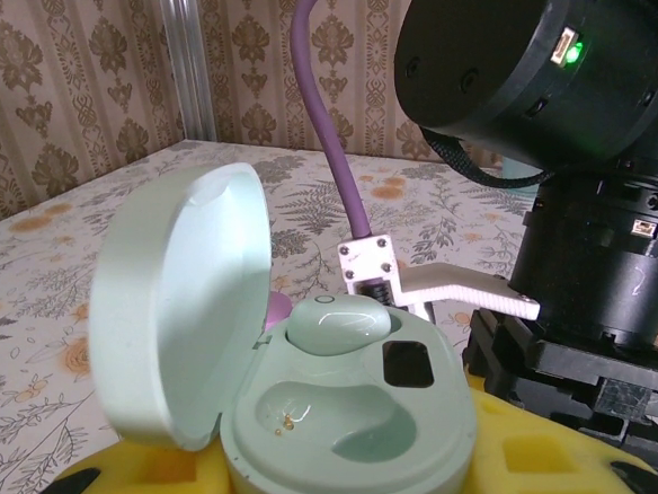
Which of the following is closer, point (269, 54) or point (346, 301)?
point (346, 301)

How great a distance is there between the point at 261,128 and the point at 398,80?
68.3 cm

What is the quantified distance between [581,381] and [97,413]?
0.261m

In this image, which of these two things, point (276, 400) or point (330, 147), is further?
point (330, 147)

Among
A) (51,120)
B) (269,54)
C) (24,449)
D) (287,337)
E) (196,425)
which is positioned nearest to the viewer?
(196,425)

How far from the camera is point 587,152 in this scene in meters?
0.128

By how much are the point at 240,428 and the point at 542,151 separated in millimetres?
113

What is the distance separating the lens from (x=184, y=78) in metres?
0.765

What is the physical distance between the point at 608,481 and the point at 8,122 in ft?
2.099

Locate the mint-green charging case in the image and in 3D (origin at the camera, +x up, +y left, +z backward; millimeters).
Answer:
(353, 417), at (-27, -4, -69)

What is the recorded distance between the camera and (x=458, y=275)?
0.171 meters

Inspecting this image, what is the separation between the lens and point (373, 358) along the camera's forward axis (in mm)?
78

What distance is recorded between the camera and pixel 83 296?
14.62 inches

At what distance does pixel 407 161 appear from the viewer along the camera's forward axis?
25.87 inches

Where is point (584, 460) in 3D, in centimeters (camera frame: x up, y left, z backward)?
(-3.0, -3.6, -6.0)

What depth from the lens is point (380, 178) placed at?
1.961 ft

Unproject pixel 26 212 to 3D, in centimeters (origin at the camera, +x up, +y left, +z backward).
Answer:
(4.0, 35.6, -52.7)

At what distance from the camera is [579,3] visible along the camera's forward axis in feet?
0.325
